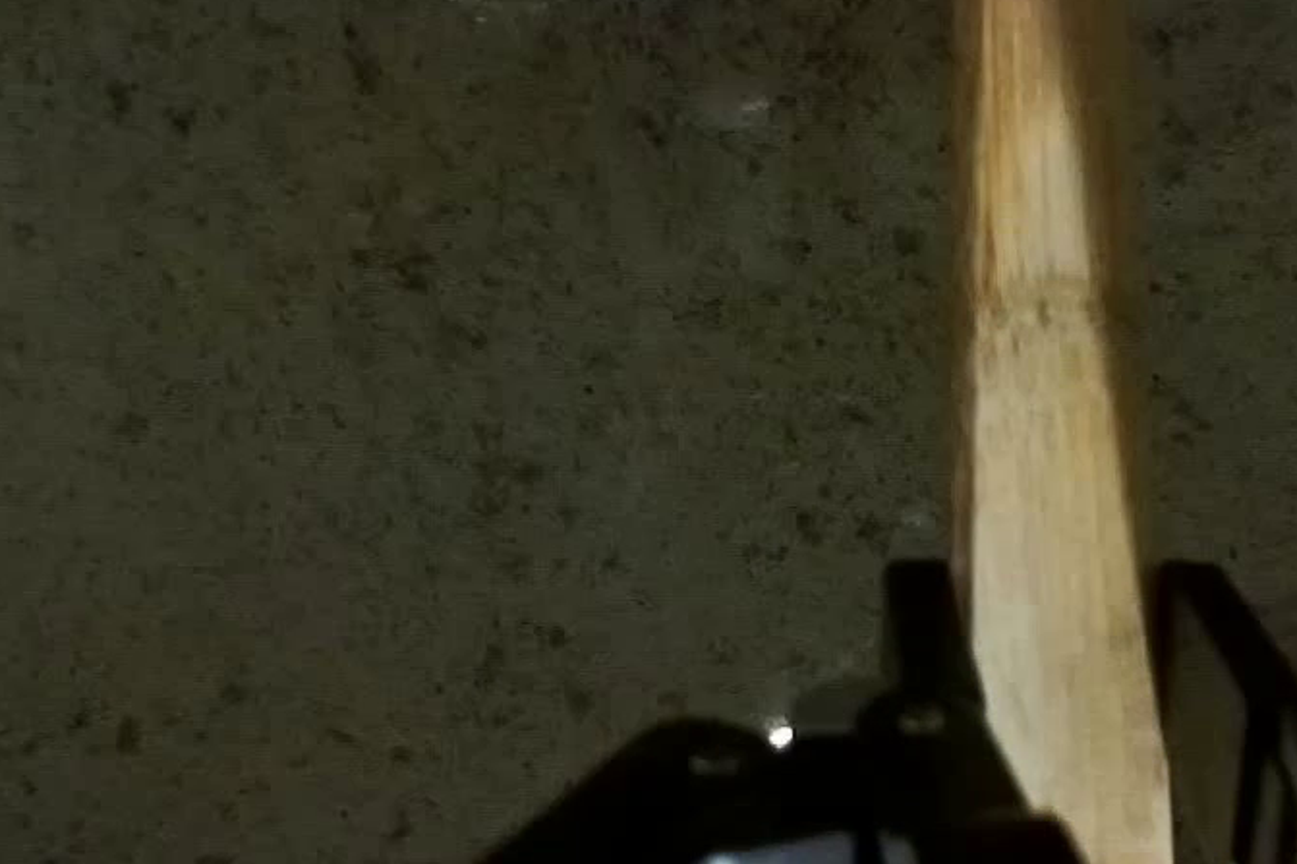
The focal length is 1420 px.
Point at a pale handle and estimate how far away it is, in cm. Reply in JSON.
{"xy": [1050, 437], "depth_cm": 16.8}
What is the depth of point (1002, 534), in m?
0.17
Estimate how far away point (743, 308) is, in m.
0.47
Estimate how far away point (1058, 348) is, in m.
0.17
